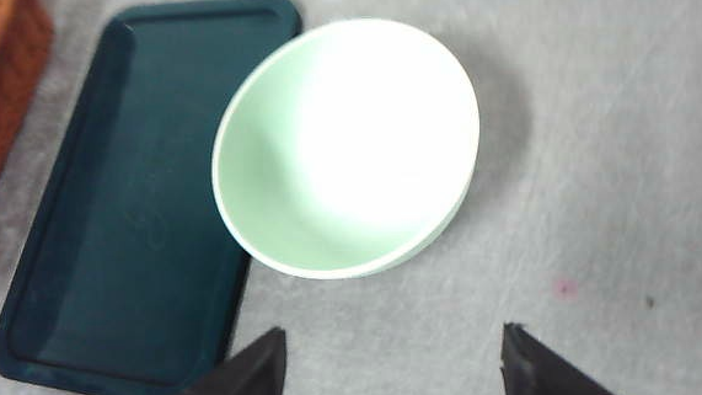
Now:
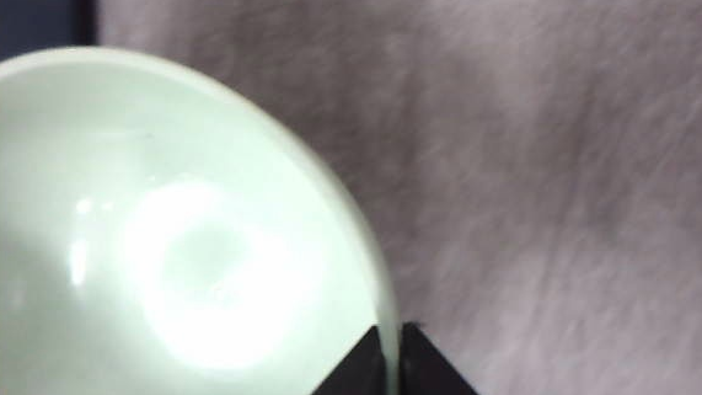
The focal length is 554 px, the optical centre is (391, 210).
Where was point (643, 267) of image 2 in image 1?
[582, 184]
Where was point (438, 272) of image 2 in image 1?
[472, 191]
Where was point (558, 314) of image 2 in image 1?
[537, 210]
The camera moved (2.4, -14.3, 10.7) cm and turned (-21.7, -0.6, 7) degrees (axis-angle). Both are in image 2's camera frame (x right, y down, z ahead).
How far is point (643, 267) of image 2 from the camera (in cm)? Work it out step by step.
In image 1: (582, 184)
Lens distortion: small
Corrected for the turn = (582, 184) rotated by (21.7, 0.6, -7) degrees = (590, -69)
Parallax in y = -69 - 267 = -336 px
Pixels from centre = -69 - 210 = -279 px
Depth = (focal length · move down - pixels from centre · move ahead) / parallax = (554 · (-14.3) - (-279) · 10.7) / (-336) = (-7922.2 - (-2985.3)) / (-336) = -4936.9 / (-336) = 14.7 cm
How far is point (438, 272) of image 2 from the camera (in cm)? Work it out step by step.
In image 1: (472, 191)
Lens distortion: small
Corrected for the turn = (472, 191) rotated by (21.7, 0.6, -7) degrees = (469, -44)
Parallax in y = -44 - 272 = -316 px
Pixels from centre = -44 - 210 = -254 px
Depth = (focal length · move down - pixels from centre · move ahead) / parallax = (554 · (-14.3) - (-254) · 10.7) / (-316) = (-7922.2 - (-2717.8)) / (-316) = -5204.4 / (-316) = 16.5 cm
